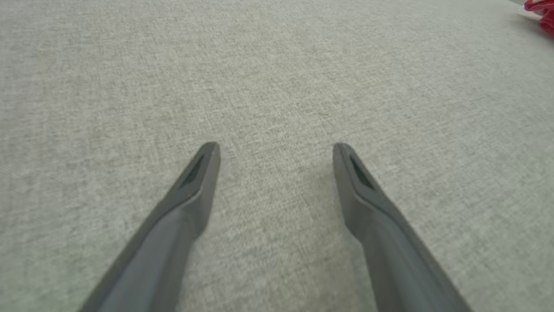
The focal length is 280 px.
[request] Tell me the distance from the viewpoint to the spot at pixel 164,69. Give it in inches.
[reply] ~5.3 inches
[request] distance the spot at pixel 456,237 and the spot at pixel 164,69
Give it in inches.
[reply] ~5.6 inches
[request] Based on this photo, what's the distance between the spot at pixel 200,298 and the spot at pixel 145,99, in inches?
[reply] ~3.3 inches
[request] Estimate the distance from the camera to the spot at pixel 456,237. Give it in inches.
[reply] ~4.0 inches
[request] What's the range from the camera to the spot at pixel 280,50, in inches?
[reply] ~6.5 inches
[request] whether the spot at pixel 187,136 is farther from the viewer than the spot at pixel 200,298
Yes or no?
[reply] yes
